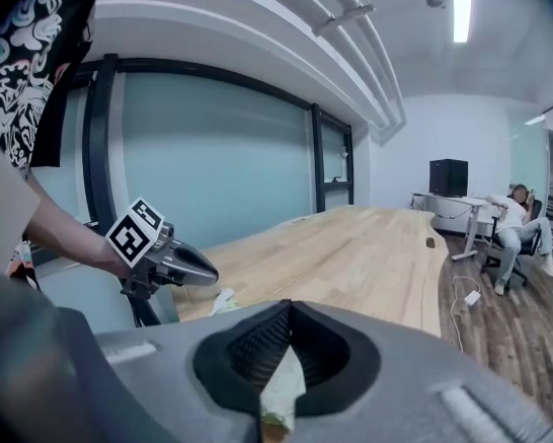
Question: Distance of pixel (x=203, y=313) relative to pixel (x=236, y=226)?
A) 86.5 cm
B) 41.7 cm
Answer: A

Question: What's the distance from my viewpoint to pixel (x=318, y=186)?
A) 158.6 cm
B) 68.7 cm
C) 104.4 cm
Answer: A

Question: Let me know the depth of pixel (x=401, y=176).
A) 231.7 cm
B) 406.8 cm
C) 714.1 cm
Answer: A

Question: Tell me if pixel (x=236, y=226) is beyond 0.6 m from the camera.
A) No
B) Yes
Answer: B

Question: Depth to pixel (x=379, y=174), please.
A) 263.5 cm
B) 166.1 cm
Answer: A

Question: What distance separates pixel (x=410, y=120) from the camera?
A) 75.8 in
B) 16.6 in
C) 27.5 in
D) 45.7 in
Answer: A

